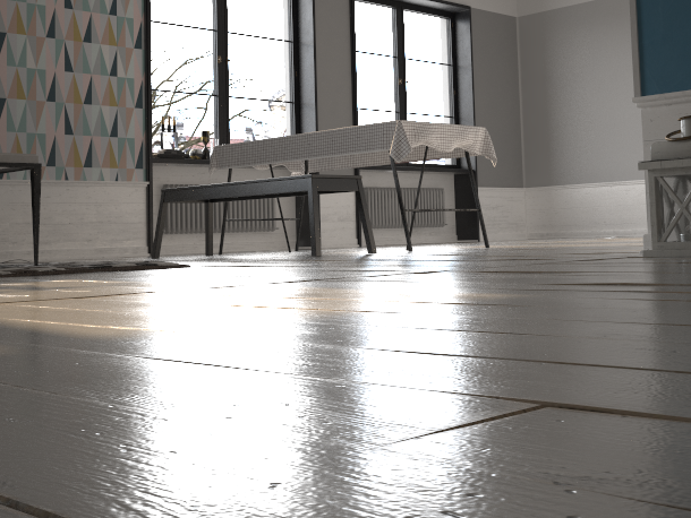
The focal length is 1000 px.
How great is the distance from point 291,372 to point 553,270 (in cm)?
184

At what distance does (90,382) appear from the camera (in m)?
0.80

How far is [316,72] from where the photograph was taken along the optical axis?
9.38 m

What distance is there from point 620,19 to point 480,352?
34.0 feet

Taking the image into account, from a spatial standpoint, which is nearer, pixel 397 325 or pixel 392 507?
pixel 392 507

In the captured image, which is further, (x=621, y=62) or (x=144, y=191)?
(x=621, y=62)

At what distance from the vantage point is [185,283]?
2581 mm

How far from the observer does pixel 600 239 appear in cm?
917

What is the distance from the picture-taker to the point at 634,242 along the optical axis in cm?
659

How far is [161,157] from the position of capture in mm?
8299

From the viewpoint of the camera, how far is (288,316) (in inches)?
55.0

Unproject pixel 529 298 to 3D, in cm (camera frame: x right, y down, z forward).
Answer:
(29, 6, 155)

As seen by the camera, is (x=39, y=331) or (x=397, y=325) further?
(x=39, y=331)

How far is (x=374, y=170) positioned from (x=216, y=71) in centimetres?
196

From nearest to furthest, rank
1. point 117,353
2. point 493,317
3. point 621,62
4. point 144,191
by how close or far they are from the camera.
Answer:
point 117,353, point 493,317, point 144,191, point 621,62

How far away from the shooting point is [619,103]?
34.7 feet

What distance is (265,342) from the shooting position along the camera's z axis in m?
1.06

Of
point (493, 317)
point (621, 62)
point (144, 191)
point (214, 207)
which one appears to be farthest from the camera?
point (621, 62)

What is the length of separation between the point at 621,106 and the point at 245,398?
412 inches

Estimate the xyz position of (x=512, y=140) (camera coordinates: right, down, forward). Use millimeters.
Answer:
(1929, -1360, 11423)

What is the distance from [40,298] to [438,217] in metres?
8.92

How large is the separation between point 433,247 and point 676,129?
164 inches

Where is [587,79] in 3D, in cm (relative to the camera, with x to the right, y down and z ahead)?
(268, -198, 1084)
